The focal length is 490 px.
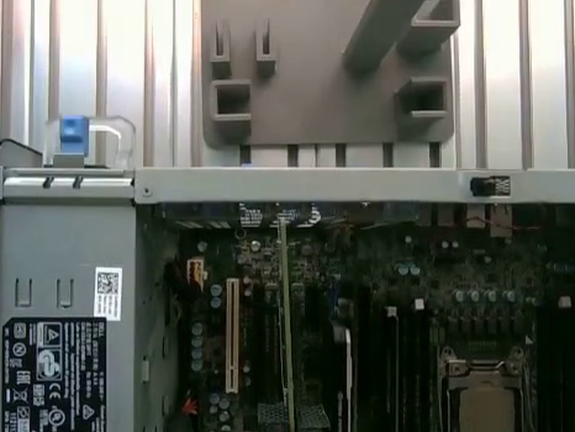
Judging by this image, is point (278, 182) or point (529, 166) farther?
point (529, 166)

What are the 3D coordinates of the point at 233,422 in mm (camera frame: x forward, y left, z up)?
(369, 42, -160)

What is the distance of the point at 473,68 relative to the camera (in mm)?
428

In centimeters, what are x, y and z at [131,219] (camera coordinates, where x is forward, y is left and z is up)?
(23.2, 7.5, -0.2)

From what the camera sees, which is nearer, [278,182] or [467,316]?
[278,182]

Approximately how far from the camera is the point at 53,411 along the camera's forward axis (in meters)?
0.222

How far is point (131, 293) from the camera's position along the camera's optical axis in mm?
230

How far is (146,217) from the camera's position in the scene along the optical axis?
25.5cm

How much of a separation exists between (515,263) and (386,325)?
11.5cm

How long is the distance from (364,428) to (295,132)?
24.2 centimetres

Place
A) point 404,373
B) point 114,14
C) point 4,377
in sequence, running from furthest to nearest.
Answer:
point 114,14 → point 404,373 → point 4,377

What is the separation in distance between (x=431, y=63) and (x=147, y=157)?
24.8 centimetres

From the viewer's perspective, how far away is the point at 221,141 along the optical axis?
0.403m

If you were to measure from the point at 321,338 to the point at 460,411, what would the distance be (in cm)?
12.1

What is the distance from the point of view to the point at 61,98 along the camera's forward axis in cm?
39.7

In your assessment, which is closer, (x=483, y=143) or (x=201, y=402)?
(x=201, y=402)

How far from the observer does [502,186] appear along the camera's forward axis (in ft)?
0.803

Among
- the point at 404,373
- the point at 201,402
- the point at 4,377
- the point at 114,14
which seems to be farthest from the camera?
the point at 114,14

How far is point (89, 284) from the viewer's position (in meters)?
0.228

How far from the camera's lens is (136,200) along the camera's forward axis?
9.01 inches

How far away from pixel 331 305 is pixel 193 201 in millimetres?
183

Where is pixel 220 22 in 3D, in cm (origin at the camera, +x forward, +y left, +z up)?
(40.6, 5.6, 15.8)

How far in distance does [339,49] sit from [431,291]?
0.690 ft
